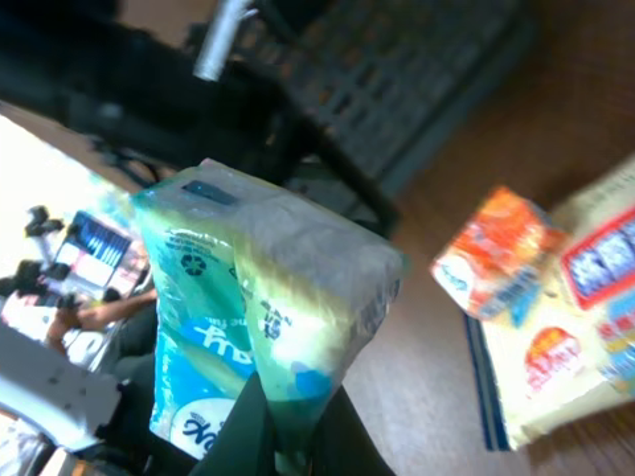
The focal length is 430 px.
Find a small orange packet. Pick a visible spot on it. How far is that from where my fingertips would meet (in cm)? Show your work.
Where the fingertips would meet: at (292, 394), depth ≈ 9.5 cm
Small orange packet: at (487, 269), depth ≈ 26.2 cm
Ahead = object depth − fingertip depth = 26.2 − 9.5 = 16.7 cm
Right of the fingertips ≈ 11.9 cm
Down from the fingertips ≈ -1.5 cm
Distance = √(ahead² + right² + down²) = √(16.7² + 11.9² + (-1.5)²) = 20.6 cm
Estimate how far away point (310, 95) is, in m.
0.427
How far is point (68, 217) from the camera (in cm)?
236.7
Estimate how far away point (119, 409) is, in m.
0.417
